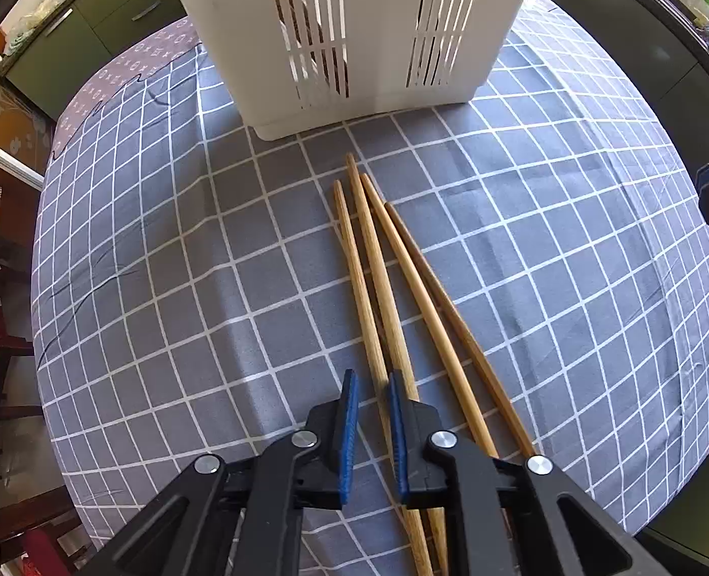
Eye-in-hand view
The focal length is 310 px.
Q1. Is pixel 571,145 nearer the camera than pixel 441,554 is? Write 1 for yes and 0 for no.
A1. 0

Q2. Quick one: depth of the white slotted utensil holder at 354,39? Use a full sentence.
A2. In camera coordinates, the white slotted utensil holder at 354,39 has a depth of 4 inches.

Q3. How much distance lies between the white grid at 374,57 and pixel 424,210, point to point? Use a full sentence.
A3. The direct distance between the white grid at 374,57 and pixel 424,210 works out to 3 inches.

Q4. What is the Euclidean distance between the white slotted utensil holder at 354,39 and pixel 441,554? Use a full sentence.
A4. Taking depth into account, the white slotted utensil holder at 354,39 and pixel 441,554 are 10 inches apart.

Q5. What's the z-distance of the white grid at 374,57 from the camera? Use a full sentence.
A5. Measured from the camera, the white grid at 374,57 is 4 inches away.

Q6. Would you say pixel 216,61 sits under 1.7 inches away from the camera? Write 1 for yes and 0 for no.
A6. 0

